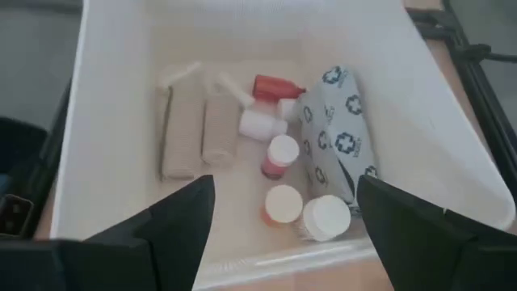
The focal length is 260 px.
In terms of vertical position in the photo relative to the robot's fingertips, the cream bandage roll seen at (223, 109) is further up.
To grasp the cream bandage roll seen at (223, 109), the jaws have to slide left.
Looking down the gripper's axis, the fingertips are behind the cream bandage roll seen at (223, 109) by 0.294 m.
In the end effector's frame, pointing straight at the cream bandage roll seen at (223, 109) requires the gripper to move down.
